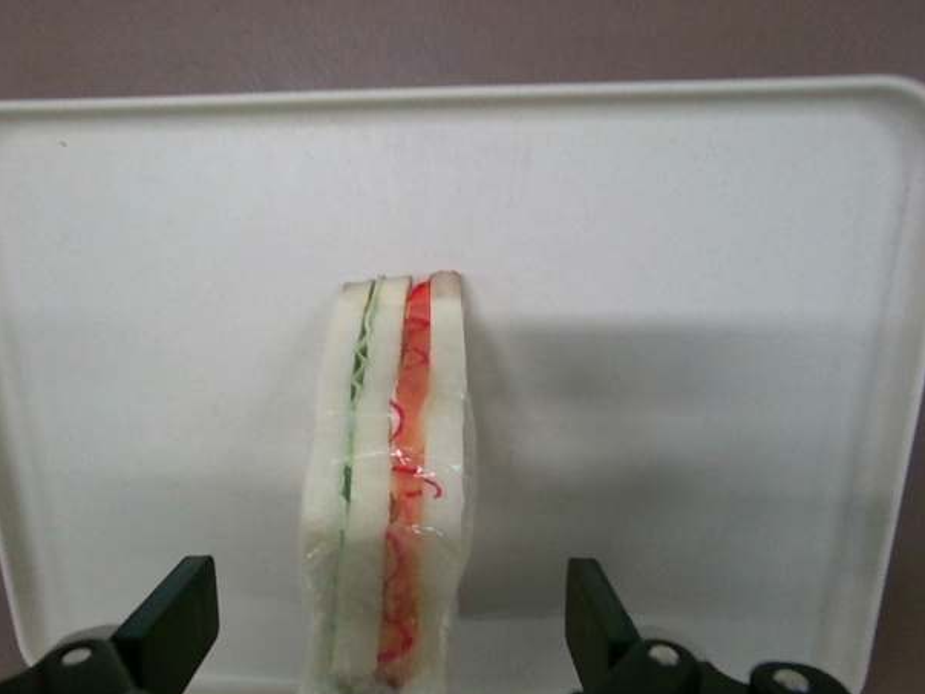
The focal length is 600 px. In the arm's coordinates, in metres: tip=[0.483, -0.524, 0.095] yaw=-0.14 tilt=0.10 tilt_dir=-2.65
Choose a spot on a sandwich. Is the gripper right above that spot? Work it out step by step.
Sandwich: pixel (388, 506)
Where the gripper would land: (400, 553)
Offset right in the image ≈ -0.004 m
Offset up in the image ≈ 0.011 m
Image right, in the arm's axes = (cos(yaw), sin(yaw)) = (cos(-0.14), sin(-0.14)) = (0.990, -0.140)
Image up, in the arm's axes = (-sin(yaw), cos(yaw)) = (0.140, 0.990)
Move = offset right × image right + offset up × image up = -0.004 × (0.990, -0.140) + 0.011 × (0.140, 0.990) = (-0.002, 0.011) m
Target = tip + move = (0.483, -0.524) + (-0.002, 0.011) = (0.481, -0.513) m
Distance to move = √((-0.002)² + 0.011²) = 0.011 m
Lined up (within 0.02 m)? 0.011 < 0.02, so yes
